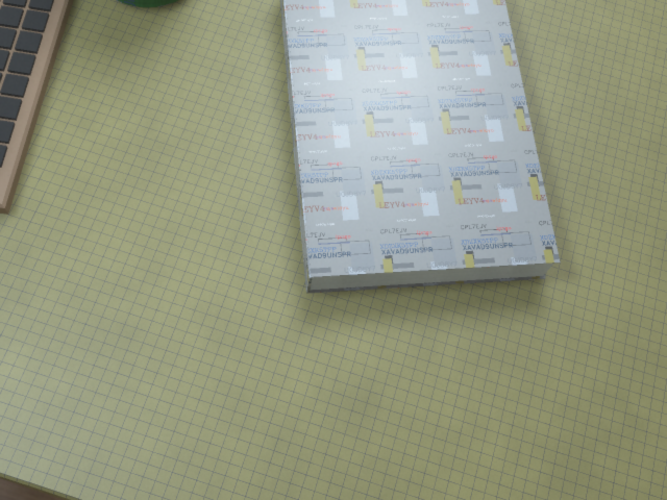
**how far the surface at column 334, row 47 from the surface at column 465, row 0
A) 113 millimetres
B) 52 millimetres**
A)

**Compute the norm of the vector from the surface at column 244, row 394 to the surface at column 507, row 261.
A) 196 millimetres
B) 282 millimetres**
A)

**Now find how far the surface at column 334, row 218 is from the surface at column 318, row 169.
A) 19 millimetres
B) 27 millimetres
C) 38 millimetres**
C)

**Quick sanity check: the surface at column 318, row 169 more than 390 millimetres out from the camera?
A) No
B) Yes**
B)

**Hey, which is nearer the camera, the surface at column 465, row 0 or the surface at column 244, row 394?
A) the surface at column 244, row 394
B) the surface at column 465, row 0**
A)

